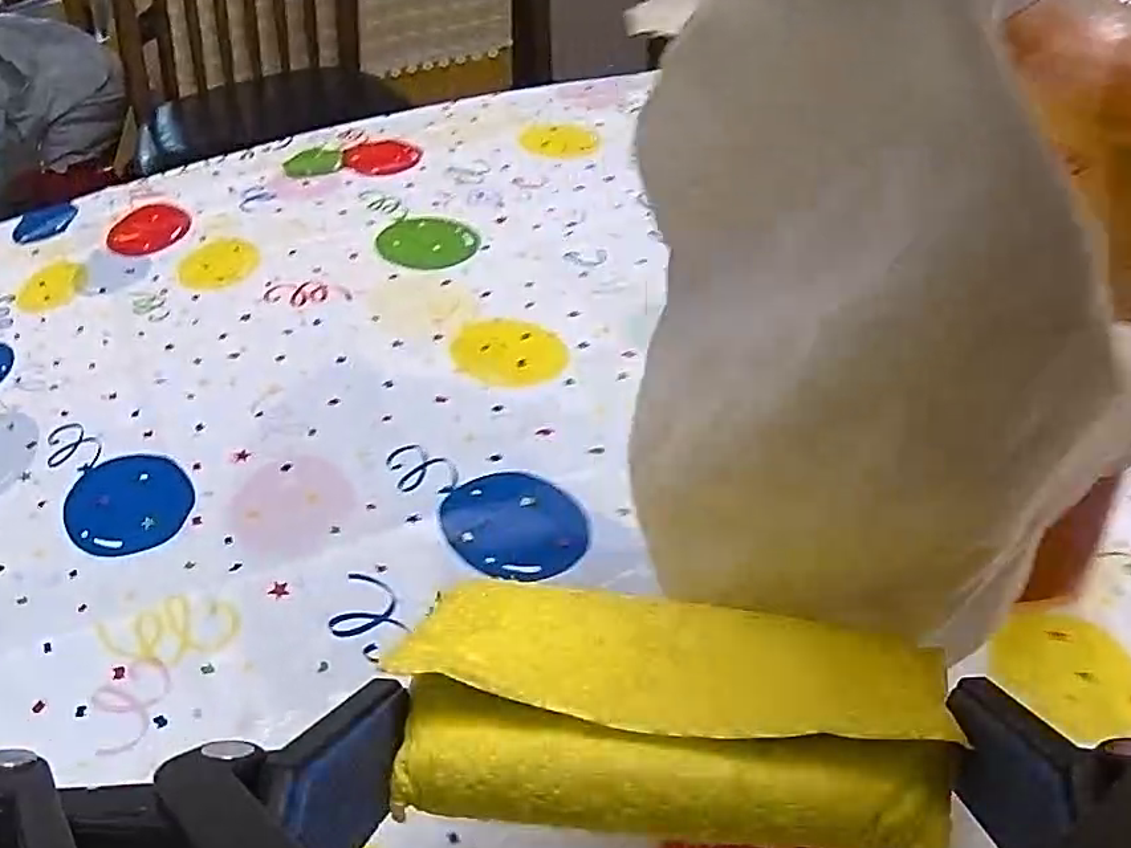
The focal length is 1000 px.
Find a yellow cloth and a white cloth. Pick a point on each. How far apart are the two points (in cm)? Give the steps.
Yellow cloth: at (553, 706), depth ≈ 12.3 cm
White cloth: at (885, 371), depth ≈ 12.3 cm
Offset in the image plane ≈ 6.0 cm
Depth offset = 12.3 − 12.3 = 0.0 cm
Distance = √(offset in the image plane² + depth offset²) = √(6.0² + 0.0²) = 6.0 cm
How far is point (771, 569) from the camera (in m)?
0.149
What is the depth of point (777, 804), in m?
0.119
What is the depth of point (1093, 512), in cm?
23.2
